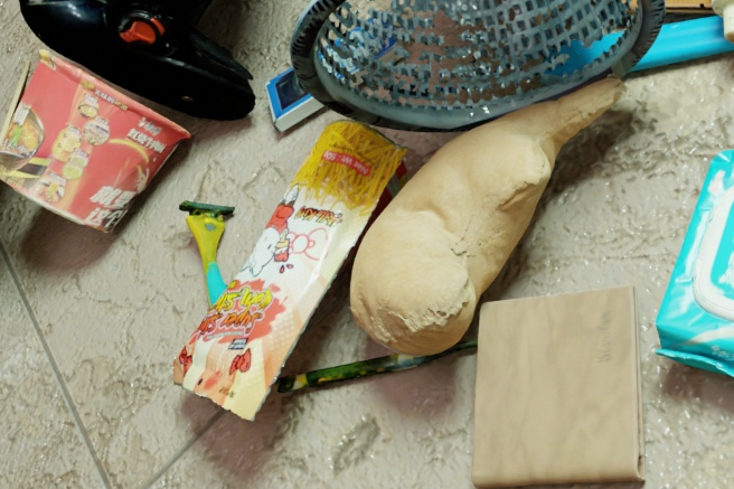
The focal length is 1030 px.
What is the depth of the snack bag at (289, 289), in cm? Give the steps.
Endpoints: (371, 127), (208, 399)
Actual size: about 21.5 cm
Size in the image = sqrt((371 - 208)^2 + (399 - 127)^2) = 317 px
Depth = focal length * actual size / size in the image = 1030 * 21.5 / 317 = 69.9 cm
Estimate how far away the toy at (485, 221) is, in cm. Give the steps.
Endpoints: (602, 79), (421, 355)
Actual size: about 20.9 cm
Size in the image = sqrt((602 - 421)^2 + (355 - 79)^2) = 330 px
Depth = focal length * actual size / size in the image = 1030 * 20.9 / 330 = 65.2 cm
